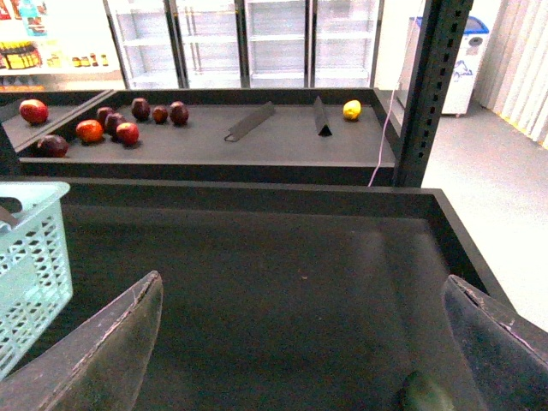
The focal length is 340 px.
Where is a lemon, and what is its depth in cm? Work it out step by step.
Position in the image: (351, 110)
Edges: (352, 99), (352, 121)
Apparent size = 121 - 99 = 22 px
True size: about 8.9 cm
Distance = focal length * true size / apparent size = 340 * 8.9 / 22 = 137.5 cm
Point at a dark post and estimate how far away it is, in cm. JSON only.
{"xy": [428, 86], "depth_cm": 65.5}
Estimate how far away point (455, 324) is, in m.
0.09
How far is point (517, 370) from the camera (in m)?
0.07
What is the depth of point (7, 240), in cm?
41.9
